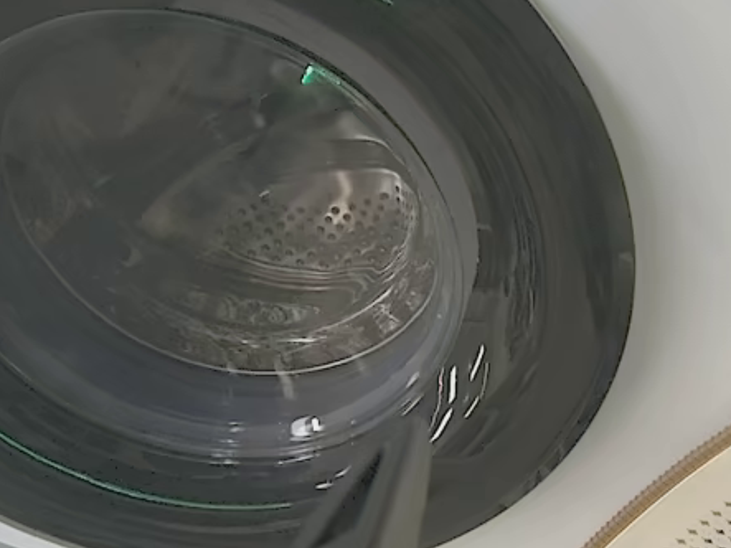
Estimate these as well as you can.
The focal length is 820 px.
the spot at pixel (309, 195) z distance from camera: 0.512m.
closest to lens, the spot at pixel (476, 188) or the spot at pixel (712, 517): The spot at pixel (476, 188).
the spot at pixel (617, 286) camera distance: 0.429m.
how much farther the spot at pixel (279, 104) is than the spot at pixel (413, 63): 0.088m.
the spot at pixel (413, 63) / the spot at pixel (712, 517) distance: 0.376m.
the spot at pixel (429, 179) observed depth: 0.450m.
